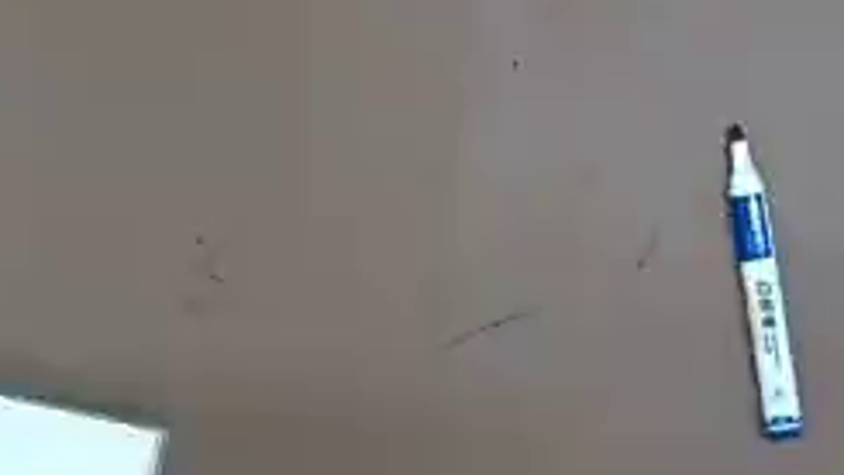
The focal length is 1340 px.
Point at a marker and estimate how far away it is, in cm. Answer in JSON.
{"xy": [745, 191], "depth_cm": 57.3}
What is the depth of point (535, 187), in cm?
58.0
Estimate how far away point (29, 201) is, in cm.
57.4
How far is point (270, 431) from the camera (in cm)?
58.7
